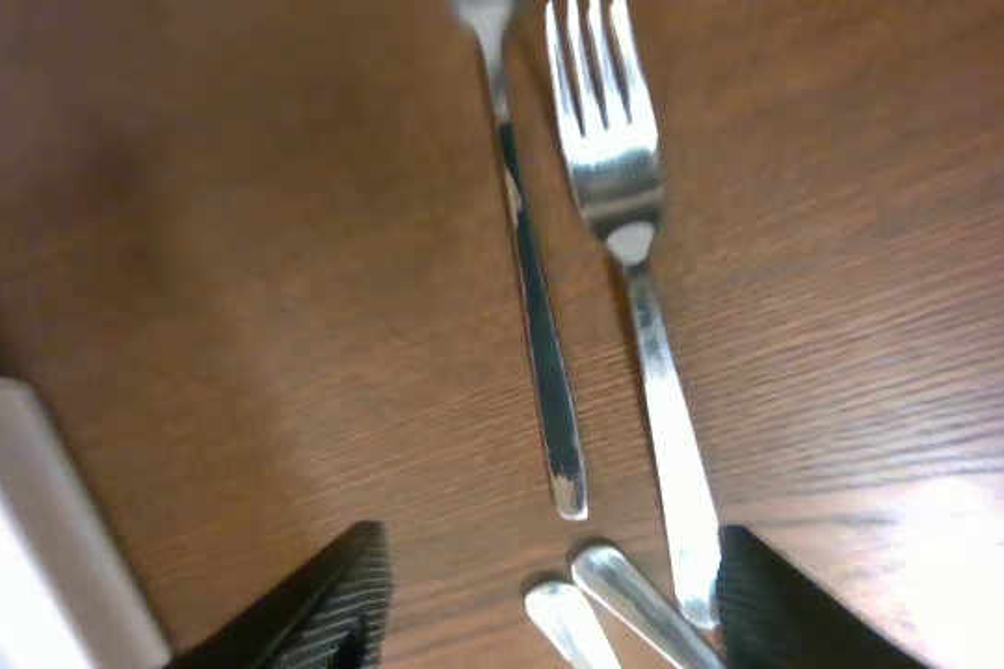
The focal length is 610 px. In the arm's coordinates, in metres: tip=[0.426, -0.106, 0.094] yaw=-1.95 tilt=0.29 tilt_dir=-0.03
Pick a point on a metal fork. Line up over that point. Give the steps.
Metal fork: pixel (605, 121)
Spot straight below the gripper: (576, 393)
Gap right in the picture ≈ 0.008 m
Gap up in the picture ≈ 0.083 m
Picture right, in the arm's axes = (cos(yaw), sin(yaw)) = (cos(-1.95), sin(-1.95)) = (-0.370, -0.929)
Picture up, in the arm's axes = (-sin(yaw), cos(yaw)) = (0.929, -0.370)
Move = gap right × picture right + gap up × picture up = 0.008 × (-0.370, -0.929) + 0.083 × (0.929, -0.370) = (0.074, -0.038) m
Target = tip + move = (0.426, -0.106) + (0.074, -0.038) = (0.500, -0.144) m
Distance to move = √(0.074² + (-0.038)²) = 0.083 m
Lined up before moving (within 0.02 m)? 0.083 ≥ 0.02, so no
